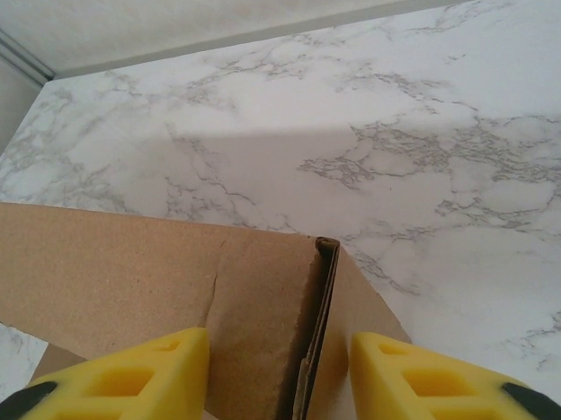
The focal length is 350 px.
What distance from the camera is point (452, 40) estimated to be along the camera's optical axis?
0.968 ft

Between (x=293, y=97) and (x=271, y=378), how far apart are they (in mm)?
306

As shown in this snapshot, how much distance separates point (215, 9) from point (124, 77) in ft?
0.568

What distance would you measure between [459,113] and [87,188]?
1.338ft

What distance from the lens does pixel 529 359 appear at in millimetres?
187

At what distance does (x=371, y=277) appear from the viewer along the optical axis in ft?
0.788

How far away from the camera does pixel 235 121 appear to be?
1.199 ft

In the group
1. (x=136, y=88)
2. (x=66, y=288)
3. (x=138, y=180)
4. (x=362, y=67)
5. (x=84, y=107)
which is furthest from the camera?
(x=84, y=107)

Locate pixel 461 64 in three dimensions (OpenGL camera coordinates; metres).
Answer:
(0.145, 0.117, -0.282)

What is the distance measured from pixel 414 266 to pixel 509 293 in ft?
0.178

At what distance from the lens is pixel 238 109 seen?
0.372 m

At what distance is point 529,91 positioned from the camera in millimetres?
249

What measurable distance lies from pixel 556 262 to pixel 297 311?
19.4 cm

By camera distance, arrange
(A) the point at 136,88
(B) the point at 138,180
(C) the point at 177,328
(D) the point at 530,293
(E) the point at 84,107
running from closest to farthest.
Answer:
(C) the point at 177,328 < (D) the point at 530,293 < (B) the point at 138,180 < (A) the point at 136,88 < (E) the point at 84,107

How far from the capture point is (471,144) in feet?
0.823

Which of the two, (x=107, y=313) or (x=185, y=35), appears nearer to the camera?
(x=107, y=313)

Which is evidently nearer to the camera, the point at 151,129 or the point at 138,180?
the point at 138,180

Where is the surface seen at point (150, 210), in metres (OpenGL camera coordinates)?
(-0.134, 0.000, -0.363)

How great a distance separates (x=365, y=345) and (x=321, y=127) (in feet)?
0.841

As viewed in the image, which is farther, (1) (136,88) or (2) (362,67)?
(1) (136,88)

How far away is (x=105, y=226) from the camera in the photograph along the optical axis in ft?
0.410

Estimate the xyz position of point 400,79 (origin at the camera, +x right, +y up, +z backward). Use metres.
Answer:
(0.102, 0.111, -0.300)

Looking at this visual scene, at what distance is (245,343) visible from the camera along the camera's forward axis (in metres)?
0.084
